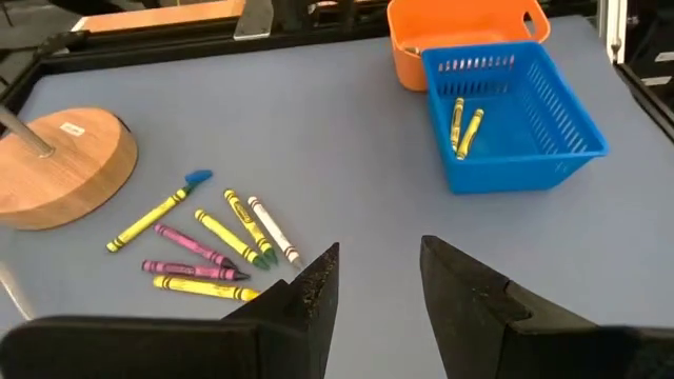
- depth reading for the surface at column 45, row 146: 13 in
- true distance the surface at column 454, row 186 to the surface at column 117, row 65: 19 in
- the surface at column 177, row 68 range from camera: 18 in
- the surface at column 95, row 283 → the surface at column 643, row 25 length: 27 in
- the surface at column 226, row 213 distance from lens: 12 in
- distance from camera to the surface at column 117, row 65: 19 in
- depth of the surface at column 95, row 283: 11 in
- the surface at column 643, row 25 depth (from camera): 18 in
